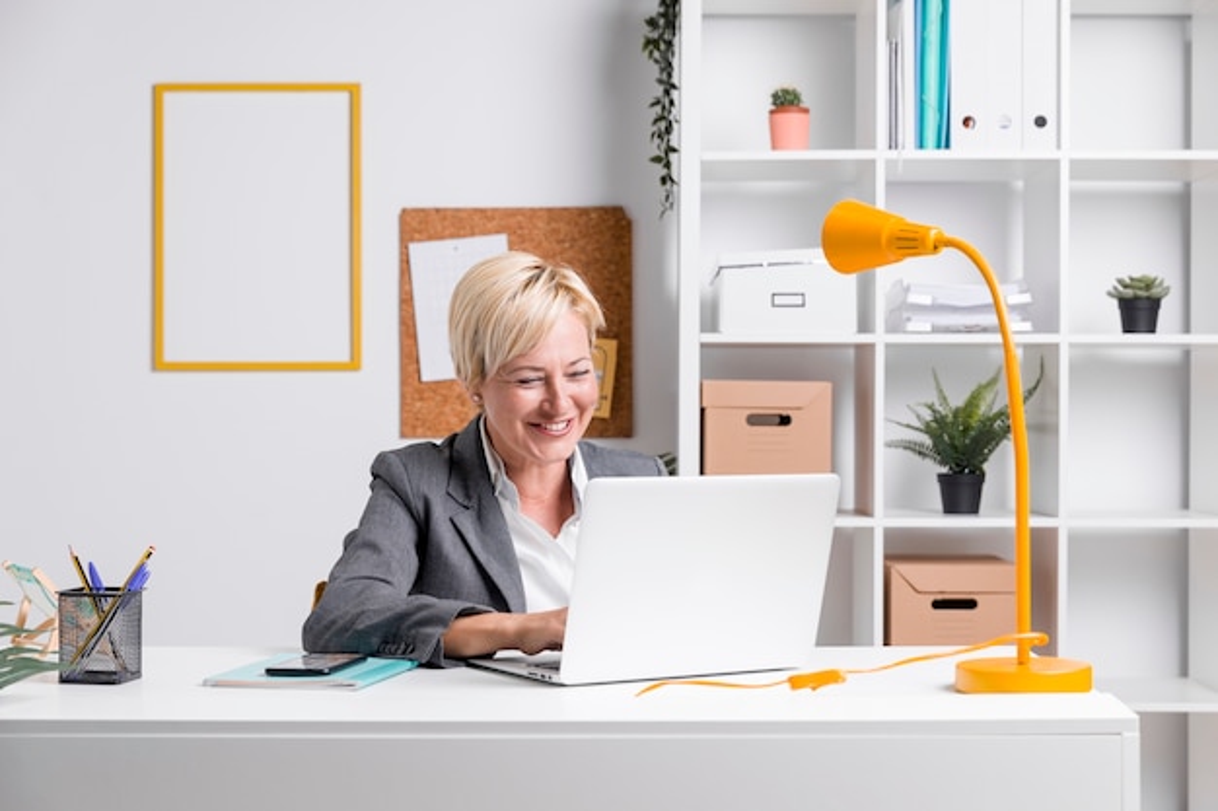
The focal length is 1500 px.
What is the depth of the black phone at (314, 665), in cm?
177.0
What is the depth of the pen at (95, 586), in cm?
175.8
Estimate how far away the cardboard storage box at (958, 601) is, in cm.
326.8
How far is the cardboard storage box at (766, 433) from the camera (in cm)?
328.9
